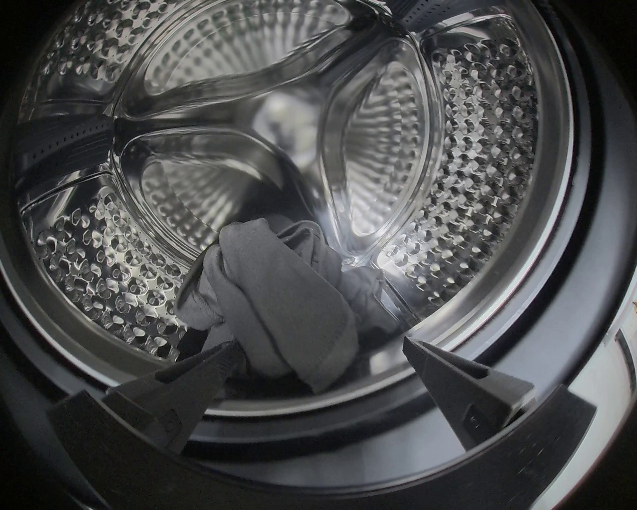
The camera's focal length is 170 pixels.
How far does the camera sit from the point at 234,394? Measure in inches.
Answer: 2.9 in
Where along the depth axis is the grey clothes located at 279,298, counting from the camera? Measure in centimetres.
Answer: 8.8 cm
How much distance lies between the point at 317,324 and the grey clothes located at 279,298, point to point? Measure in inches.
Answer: 1.0 in
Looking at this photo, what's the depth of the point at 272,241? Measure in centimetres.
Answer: 9.6 cm
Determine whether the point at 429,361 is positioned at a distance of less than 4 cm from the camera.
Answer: Nope
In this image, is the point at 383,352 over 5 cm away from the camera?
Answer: Yep
